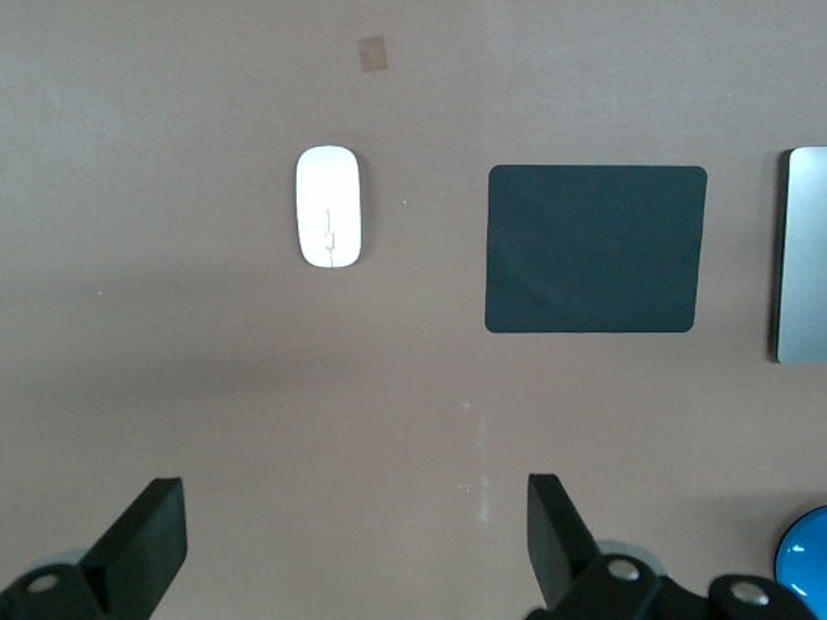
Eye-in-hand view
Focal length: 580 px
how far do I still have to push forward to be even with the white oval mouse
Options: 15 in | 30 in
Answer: 15 in
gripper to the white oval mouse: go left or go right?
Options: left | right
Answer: left
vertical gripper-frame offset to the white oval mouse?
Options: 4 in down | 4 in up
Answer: 4 in up
